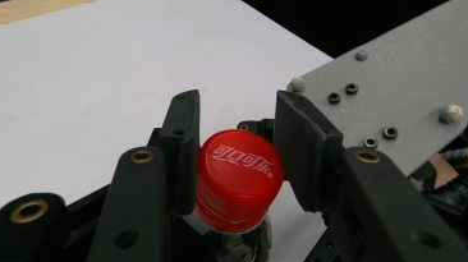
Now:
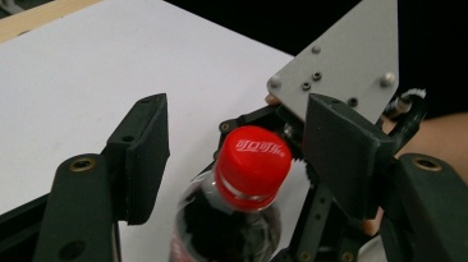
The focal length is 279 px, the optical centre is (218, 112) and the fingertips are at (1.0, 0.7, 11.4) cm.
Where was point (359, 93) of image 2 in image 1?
[405, 124]
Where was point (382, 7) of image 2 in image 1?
out of view
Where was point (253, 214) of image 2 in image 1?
[233, 238]
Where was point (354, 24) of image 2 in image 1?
[423, 29]
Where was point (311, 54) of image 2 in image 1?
[353, 60]
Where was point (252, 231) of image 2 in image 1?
[229, 258]
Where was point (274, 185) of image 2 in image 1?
[260, 208]
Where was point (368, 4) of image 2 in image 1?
[455, 8]
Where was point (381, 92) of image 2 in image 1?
[437, 129]
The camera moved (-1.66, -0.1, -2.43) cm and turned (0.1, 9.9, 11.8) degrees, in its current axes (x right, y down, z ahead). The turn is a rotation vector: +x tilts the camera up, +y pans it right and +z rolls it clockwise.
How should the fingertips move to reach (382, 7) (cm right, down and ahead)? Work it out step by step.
In image 1: out of view, so can't triangulate
Depth ≈ 14.5 cm
Right of the camera ≈ 8.6 cm
Down from the camera ≈ -5.6 cm
Offset = (right, down, depth) - fingertips = (8.6, -5.6, 14.5) - (1.0, 0.7, 11.4) = (7.6, -6.3, 3.1) cm
Is that point where the fingertips would close? no
